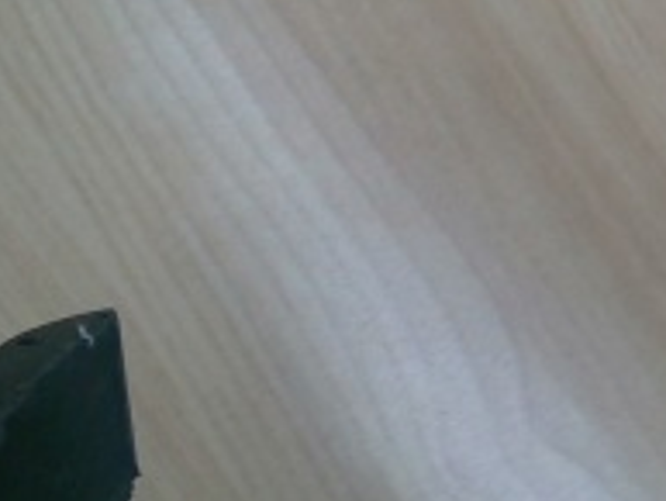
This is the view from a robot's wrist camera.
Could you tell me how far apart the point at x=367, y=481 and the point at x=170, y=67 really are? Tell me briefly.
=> Roughly 128 millimeters.
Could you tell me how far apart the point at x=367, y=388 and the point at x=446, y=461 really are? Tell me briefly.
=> Roughly 28 millimeters.
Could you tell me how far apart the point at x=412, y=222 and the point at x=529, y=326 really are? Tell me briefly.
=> Roughly 44 millimeters.
